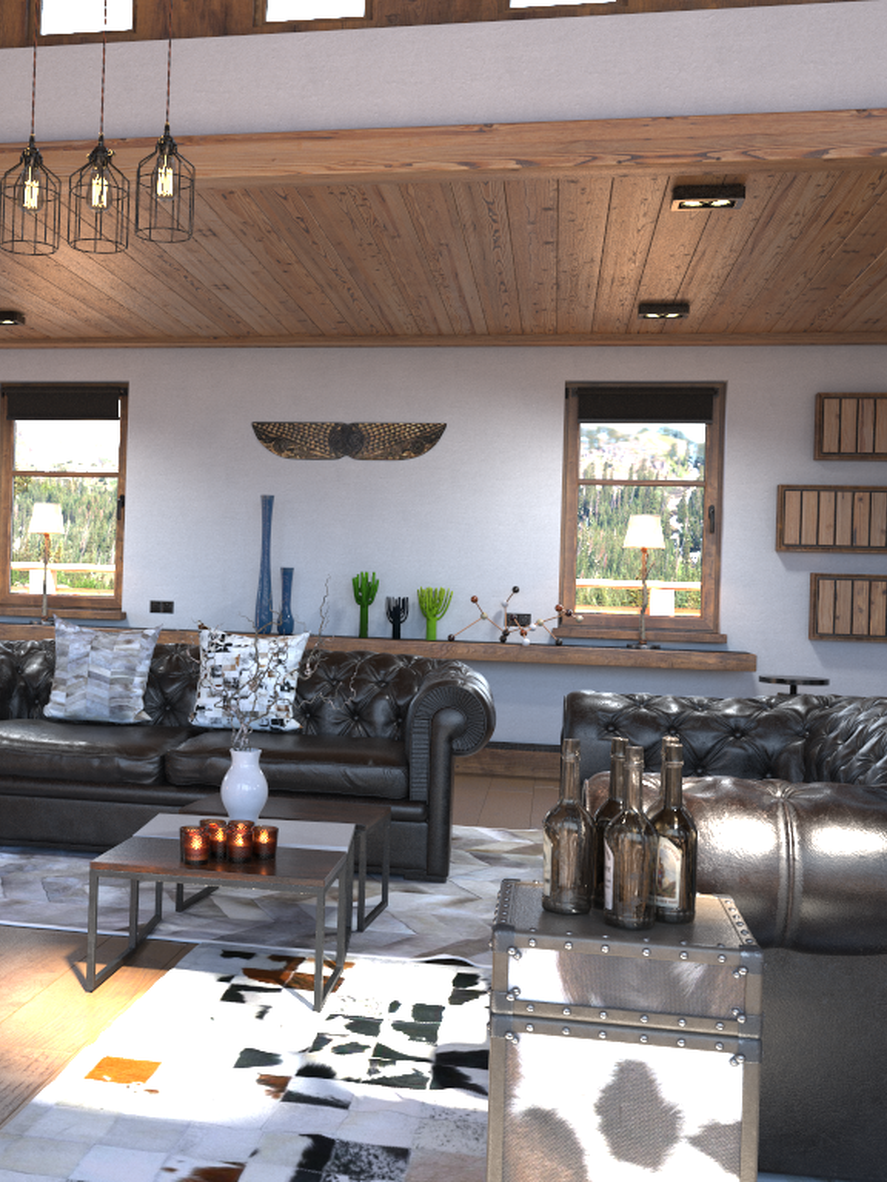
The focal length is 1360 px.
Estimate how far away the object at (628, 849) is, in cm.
219.5
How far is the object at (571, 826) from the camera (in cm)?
227.9
